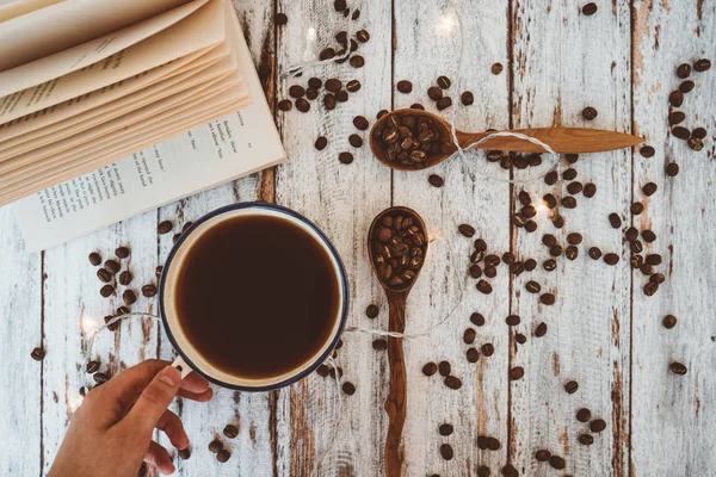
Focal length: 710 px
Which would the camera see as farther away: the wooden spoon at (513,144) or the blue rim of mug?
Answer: The wooden spoon.
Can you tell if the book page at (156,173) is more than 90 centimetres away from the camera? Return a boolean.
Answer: False
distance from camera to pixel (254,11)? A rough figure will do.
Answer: Approximately 41 centimetres.
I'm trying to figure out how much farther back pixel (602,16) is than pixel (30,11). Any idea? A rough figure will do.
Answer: Approximately 12 centimetres.
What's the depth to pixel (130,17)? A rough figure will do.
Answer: Approximately 32 centimetres.
